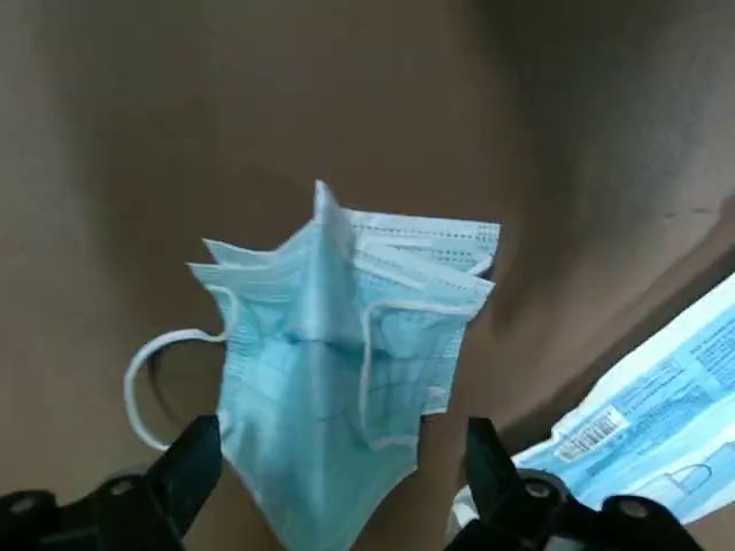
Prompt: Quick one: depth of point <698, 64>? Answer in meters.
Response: ~0.149 meters

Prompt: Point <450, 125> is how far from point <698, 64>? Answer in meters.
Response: ~0.086 meters

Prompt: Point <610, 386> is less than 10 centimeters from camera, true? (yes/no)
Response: No

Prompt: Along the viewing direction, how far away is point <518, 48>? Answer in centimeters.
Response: ~14.2 centimeters

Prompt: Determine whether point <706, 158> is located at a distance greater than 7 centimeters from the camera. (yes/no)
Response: Yes

